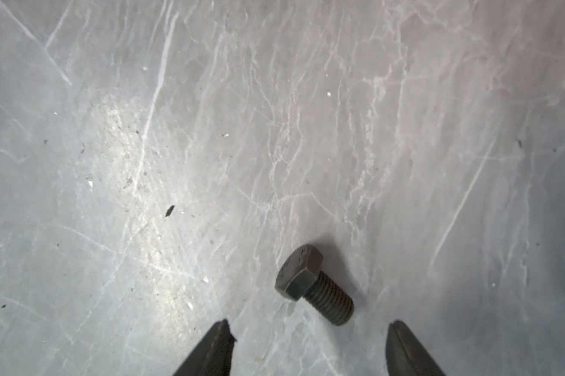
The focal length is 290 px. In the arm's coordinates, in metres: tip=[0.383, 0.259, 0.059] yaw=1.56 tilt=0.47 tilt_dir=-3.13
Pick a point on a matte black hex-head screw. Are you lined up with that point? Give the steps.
Matte black hex-head screw: pixel (301, 280)
Spot straight below the gripper: (306, 301)
Offset right in the picture ≈ -0.002 m
Offset up in the picture ≈ 0.009 m
Picture right, in the arm's axes = (cos(yaw), sin(yaw)) = (cos(1.56), sin(1.56)) = (0.011, 1.000)
Picture up, in the arm's axes = (-sin(yaw), cos(yaw)) = (-1.000, 0.011)
Move = offset right · picture right + offset up · picture up = -0.002 · (0.011, 1.000) + 0.009 · (-1.000, 0.011) = (-0.009, -0.002) m
New position = tip + move = (0.383, 0.259) + (-0.009, -0.002) = (0.374, 0.257) m
Distance to move = √((-0.009)² + (-0.002)²) = 0.009 m
Lined up (within 0.02 m)? 0.009 < 0.02, so yes
